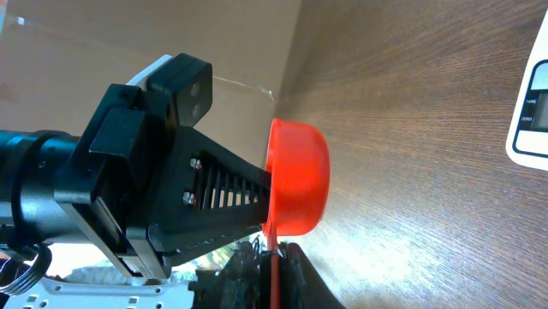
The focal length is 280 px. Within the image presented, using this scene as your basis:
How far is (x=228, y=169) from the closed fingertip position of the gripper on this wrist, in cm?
7.1

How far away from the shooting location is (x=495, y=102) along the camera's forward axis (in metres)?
0.21

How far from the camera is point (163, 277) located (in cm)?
15.6

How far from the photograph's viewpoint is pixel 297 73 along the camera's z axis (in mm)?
737

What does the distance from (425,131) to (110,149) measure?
26.8 centimetres

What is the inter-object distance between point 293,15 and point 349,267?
778 mm

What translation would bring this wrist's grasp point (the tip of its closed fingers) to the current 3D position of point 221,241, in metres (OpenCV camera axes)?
(-0.026, 0.011, 0.052)

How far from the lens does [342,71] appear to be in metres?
0.48

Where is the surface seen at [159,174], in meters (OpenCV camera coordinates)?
(-0.054, 0.010, 0.133)

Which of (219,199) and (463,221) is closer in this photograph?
(219,199)

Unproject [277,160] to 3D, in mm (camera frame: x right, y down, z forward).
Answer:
(3, 3, 128)

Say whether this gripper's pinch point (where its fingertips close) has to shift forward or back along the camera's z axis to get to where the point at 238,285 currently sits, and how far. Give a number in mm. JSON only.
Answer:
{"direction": "back", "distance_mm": 30}

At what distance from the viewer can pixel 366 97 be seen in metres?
0.39

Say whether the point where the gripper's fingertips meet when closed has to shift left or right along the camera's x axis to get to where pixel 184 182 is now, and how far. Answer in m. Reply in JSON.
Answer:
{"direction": "left", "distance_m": 0.043}

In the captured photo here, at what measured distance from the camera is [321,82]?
1.839ft

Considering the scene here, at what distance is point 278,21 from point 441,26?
0.67 metres

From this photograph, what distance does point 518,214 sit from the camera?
0.587ft

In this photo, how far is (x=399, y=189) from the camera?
0.29m

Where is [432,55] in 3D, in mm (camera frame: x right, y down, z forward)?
(165, -101, 282)

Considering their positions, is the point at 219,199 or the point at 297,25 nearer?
the point at 219,199

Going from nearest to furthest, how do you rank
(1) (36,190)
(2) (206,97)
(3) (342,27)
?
(1) (36,190) → (2) (206,97) → (3) (342,27)

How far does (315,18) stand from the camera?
69.3 cm

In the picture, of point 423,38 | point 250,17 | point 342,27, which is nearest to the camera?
point 423,38

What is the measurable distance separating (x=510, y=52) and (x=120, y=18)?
0.86 metres

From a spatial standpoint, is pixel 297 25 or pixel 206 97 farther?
pixel 297 25

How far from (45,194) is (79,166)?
0.112ft

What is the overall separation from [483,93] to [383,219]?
0.15 meters
